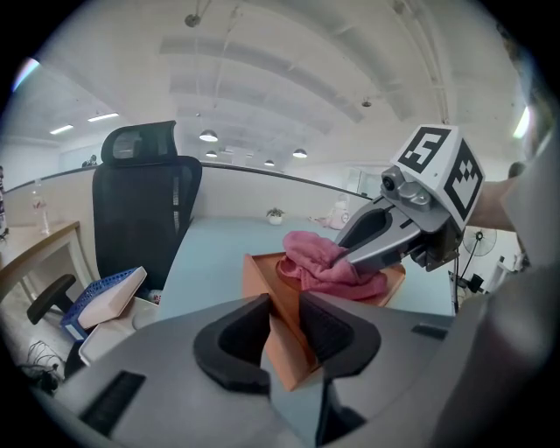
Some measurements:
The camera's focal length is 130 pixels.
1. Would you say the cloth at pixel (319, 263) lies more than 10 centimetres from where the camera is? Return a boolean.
true
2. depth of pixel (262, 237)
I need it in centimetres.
45.2 centimetres
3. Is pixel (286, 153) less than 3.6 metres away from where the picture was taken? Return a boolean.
false
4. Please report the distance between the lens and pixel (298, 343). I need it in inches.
3.0 inches
